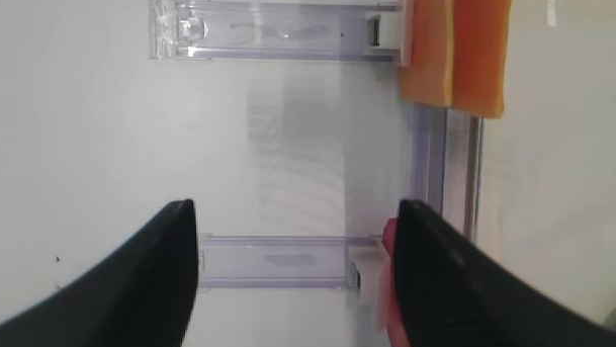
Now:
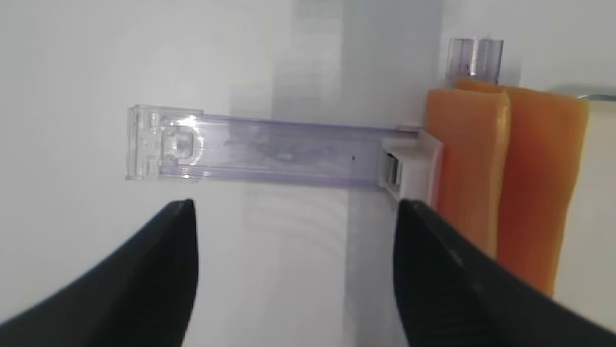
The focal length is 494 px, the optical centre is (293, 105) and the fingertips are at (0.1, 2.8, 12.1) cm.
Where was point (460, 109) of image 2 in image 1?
out of view
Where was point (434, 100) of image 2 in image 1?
out of view
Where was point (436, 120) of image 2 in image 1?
out of view
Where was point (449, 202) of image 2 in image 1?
[419, 47]
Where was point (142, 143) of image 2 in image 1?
[160, 27]
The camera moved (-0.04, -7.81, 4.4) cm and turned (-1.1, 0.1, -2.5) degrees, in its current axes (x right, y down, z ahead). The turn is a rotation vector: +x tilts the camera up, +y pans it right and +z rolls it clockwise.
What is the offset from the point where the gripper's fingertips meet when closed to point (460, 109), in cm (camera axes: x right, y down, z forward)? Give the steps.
Match in image 1: out of view, so can't triangulate
Depth ≈ 20.5 cm
Right of the camera = (x - centre x) · depth / focal length = (460 - 293) · 20.5 / 494 = 6.9 cm
Down from the camera = (y - centre y) · depth / focal length = (109 - 105) · 20.5 / 494 = 0.2 cm
Offset = (right, down, depth) - fingertips = (6.9, 0.2, 20.5) - (0.1, 2.8, 12.1) = (6.8, -2.6, 8.4) cm
Is that point where the fingertips would close? no
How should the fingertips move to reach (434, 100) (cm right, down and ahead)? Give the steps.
Match in image 1: out of view, so can't triangulate
Depth ≈ 24.3 cm
Right of the camera = (x - centre x) · depth / focal length = (434 - 293) · 24.3 / 494 = 6.9 cm
Down from the camera = (y - centre y) · depth / focal length = (100 - 105) · 24.3 / 494 = -0.2 cm
Offset = (right, down, depth) - fingertips = (6.9, -0.2, 24.3) - (0.1, 2.8, 12.1) = (6.8, -3.0, 12.2) cm
Is that point where the fingertips would close? no
